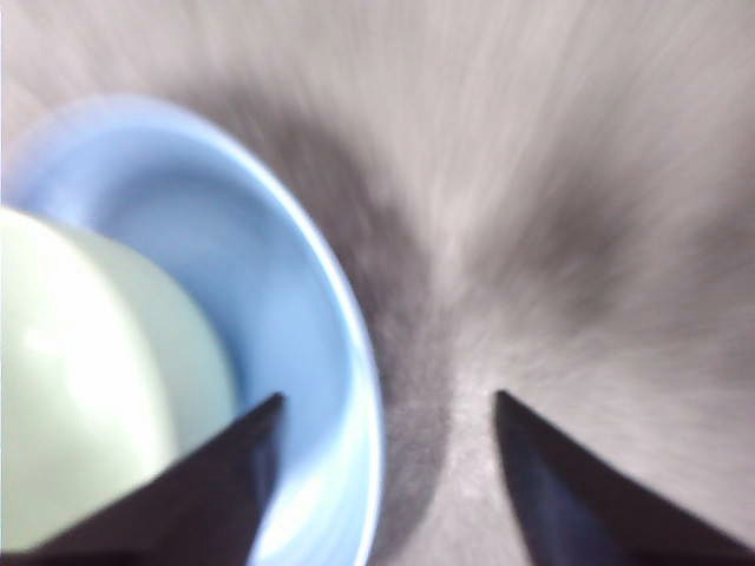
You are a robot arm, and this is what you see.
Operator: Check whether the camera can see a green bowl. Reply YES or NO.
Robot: YES.
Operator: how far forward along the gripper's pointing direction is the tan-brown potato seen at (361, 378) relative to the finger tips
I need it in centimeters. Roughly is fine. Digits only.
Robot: Tan-brown potato not found.
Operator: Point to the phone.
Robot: Can't see any phone.
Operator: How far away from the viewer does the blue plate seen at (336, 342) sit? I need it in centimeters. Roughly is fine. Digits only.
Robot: 17
